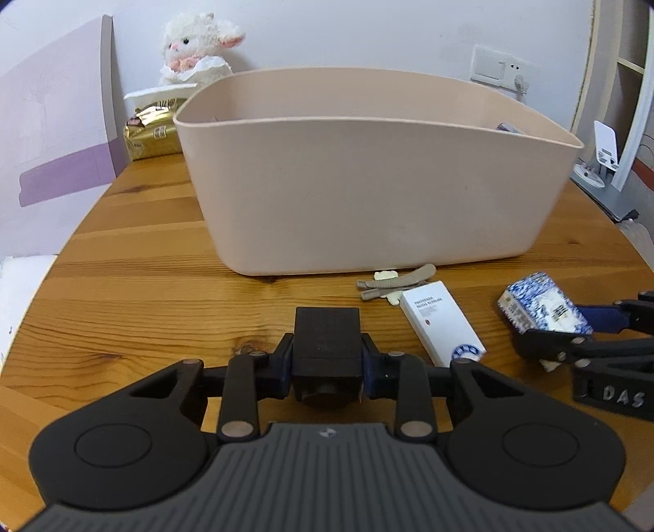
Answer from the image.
how far away is the black block at 327,339 from the camera in this shot
Measure in cm. 13.2 centimetres.
Estimate the distance from the camera to the wooden bench at 143,286. Measure in cm. 21.1 centimetres.
Which would the camera see as farther away: the gold packet at 151,135 or point 564,270? The gold packet at 151,135.
Tell me which of point 533,376 and the plush lamb at 196,44 is more distant from the lens. The plush lamb at 196,44.
Work out how far point 358,164 is from the camera's viewpoint. Measure in cm. 14.6 centimetres.
Need depth of the white box at 442,323 from the camera. Measure in cm. 17.5 centimetres.
Which is the more faraway one, point 366,285 or the beige bin at 368,184? Point 366,285.
